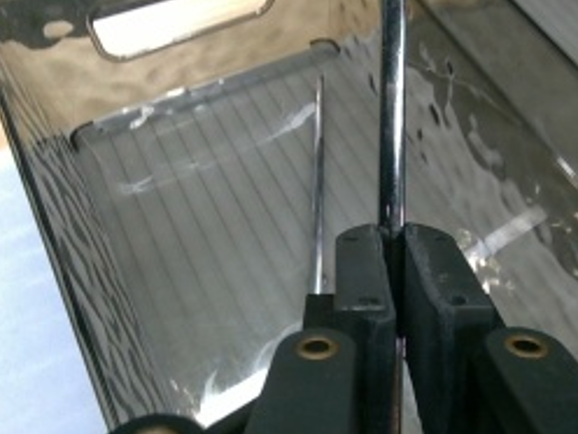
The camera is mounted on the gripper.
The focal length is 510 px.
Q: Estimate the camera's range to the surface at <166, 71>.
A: Approx. 26.5 cm
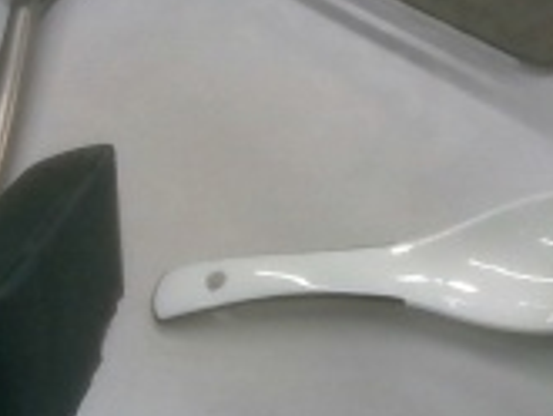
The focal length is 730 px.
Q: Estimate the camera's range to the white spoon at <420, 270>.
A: Approx. 20.6 cm
